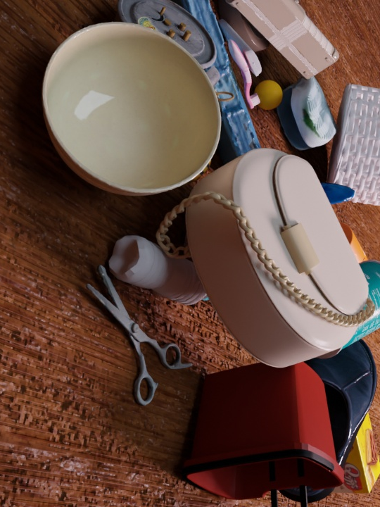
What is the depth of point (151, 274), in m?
0.616
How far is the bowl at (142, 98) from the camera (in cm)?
56.5
